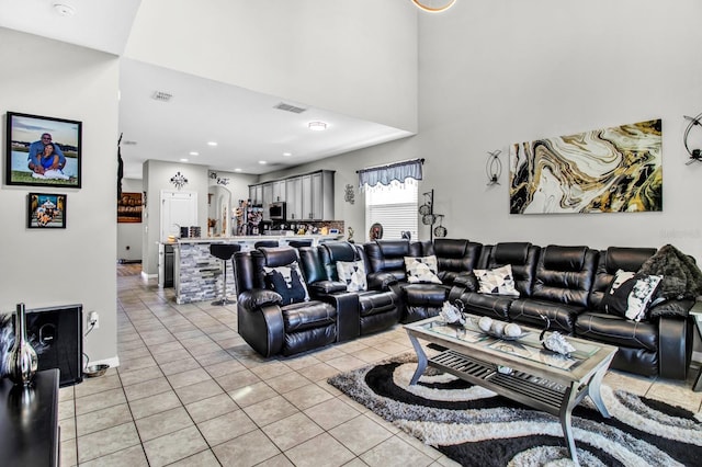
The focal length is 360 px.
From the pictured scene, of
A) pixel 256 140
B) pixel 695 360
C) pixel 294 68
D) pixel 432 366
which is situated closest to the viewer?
pixel 432 366

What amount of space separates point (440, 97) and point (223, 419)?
5463mm

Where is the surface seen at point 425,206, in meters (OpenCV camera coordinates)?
(1.26, -0.46, 6.16)

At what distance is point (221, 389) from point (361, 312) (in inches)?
67.1

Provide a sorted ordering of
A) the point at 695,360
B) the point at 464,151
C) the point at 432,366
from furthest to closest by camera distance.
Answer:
the point at 464,151, the point at 695,360, the point at 432,366

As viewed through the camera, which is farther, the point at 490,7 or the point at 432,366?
the point at 490,7

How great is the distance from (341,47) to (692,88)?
4056mm

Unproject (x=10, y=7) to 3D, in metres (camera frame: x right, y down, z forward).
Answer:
(-2.36, -1.57, 2.52)

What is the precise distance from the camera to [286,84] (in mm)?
4578

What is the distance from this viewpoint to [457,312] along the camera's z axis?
305 centimetres

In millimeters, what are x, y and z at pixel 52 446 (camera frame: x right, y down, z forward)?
(-1007, 719, 1221)

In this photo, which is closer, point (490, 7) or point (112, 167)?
point (112, 167)

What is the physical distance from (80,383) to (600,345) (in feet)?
13.1

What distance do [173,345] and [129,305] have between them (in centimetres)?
250

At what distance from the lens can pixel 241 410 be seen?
2.56 m

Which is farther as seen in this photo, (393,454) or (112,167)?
(112,167)

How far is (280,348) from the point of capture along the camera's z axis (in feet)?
11.3

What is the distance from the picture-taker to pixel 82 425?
2365mm

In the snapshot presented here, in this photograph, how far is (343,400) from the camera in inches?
106

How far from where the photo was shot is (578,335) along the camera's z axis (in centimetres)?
339

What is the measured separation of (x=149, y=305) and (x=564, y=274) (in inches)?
234

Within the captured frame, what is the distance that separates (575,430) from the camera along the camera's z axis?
89.4 inches

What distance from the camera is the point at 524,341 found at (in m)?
2.67
